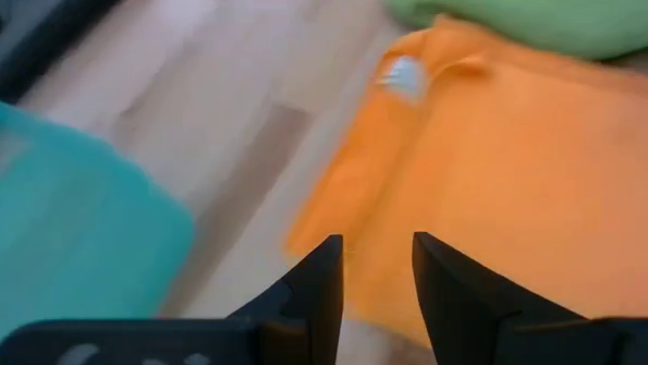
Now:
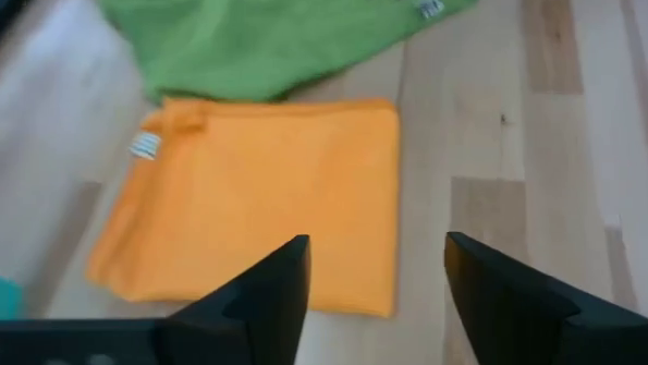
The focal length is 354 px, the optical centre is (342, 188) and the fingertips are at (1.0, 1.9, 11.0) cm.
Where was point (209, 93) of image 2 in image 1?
[499, 26]
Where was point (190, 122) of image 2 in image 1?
[471, 61]
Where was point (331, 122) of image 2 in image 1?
out of view
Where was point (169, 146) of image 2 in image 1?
[432, 86]
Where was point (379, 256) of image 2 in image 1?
out of view
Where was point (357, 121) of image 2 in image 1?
out of view
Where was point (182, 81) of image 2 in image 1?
out of view
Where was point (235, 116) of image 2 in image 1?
[542, 70]
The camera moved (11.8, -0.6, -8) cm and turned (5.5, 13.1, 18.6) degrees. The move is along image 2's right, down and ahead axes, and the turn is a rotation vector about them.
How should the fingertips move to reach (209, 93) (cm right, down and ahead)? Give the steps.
Match in image 1: (499, 26)
Lens distortion: small
Corrected for the turn = (499, 26) rotated by (-5.5, -13.1, -18.6) degrees = (359, 47)
Parallax in x = 359 - 209 = 150 px
Pixels from centre = 359 - 342 = 17 px
Depth = (focal length * move right - pixels from centre * move ahead) / parallax = (354 * 11.8 - 17 * (-8)) / 150 = (4177.2 - (-136)) / 150 = 4313.2 / 150 = 28.8 cm
Right of the camera = (x - centre x) * depth / focal length = (209 - 342) * 28.8 / 354 = -10.8 cm
Down from the camera = (y - centre y) * depth / focal length = (93 - 188) * 28.8 / 354 = -7.7 cm
Offset = (right, down, depth) - fingertips = (-10.8, -7.7, 28.8) - (1.0, 1.9, 11.0) = (-11.8, -9.6, 17.8) cm
Is that point where the fingertips would close? no
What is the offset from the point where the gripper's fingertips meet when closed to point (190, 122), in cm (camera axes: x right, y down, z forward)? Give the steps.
Match in image 1: (471, 61)
Lens distortion: small
Corrected for the turn = (471, 61) rotated by (-5.5, -13.1, -18.6) degrees = (346, 83)
Parallax in x = 346 - 190 = 156 px
Pixels from centre = 346 - 342 = 4 px
Depth = (focal length * move right - pixels from centre * move ahead) / parallax = (354 * 11.8 - 4 * (-8)) / 156 = (4177.2 - (-32)) / 156 = 4209.2 / 156 = 27.0 cm
Right of the camera = (x - centre x) * depth / focal length = (190 - 342) * 27.0 / 354 = -11.6 cm
Down from the camera = (y - centre y) * depth / focal length = (122 - 188) * 27.0 / 354 = -5.0 cm
Offset = (right, down, depth) - fingertips = (-11.6, -5.0, 27.0) - (1.0, 1.9, 11.0) = (-12.6, -6.9, 16.0) cm
Is that point where the fingertips would close? no
